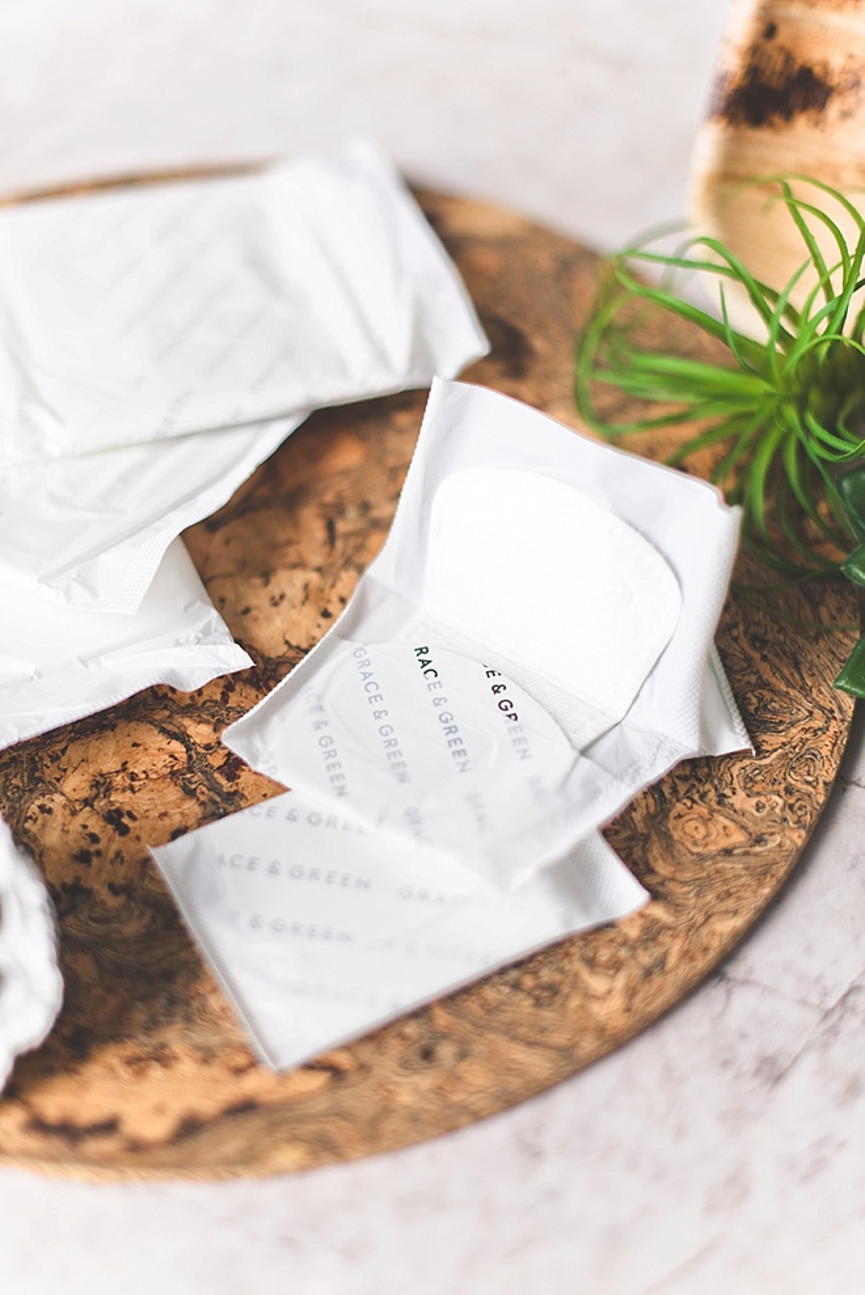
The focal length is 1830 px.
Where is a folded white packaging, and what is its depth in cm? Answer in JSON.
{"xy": [511, 645], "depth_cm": 47.9}
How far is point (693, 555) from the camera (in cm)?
46.4
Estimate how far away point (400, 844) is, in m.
0.446
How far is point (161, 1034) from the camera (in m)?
0.428
